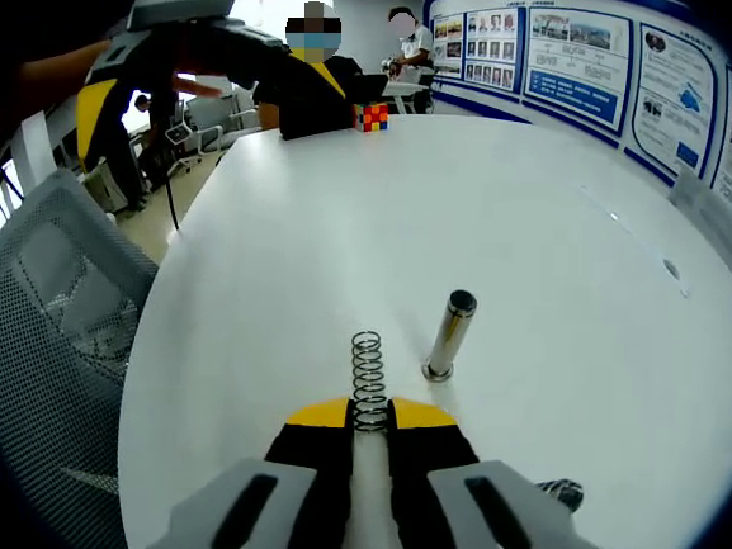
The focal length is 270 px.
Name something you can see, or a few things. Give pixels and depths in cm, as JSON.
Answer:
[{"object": "spring", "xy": [368, 373], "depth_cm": 13.6}, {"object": "upright pin", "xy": [449, 336], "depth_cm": 10.4}]

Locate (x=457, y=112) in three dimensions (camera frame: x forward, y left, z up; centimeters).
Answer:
(310.5, -126.6, 228.1)

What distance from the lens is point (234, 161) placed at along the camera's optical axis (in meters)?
0.41

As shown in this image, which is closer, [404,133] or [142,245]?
[404,133]

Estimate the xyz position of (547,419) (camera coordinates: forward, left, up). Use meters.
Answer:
(0.104, -0.097, -0.078)

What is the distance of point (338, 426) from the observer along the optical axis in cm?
8.4

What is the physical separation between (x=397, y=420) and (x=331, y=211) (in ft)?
0.69

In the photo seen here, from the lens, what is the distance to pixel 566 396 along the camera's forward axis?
0.11m

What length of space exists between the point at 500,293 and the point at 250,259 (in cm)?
19.5

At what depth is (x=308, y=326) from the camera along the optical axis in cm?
16.0

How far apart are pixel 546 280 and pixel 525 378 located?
9.2 cm

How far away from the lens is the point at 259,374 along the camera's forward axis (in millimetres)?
136

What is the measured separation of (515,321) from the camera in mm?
153

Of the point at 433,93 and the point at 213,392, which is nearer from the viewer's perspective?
the point at 213,392

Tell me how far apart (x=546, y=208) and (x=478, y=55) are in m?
3.44

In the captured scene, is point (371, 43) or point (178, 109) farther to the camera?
point (371, 43)

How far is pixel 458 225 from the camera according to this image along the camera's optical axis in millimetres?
232

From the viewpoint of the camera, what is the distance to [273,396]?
0.13 m
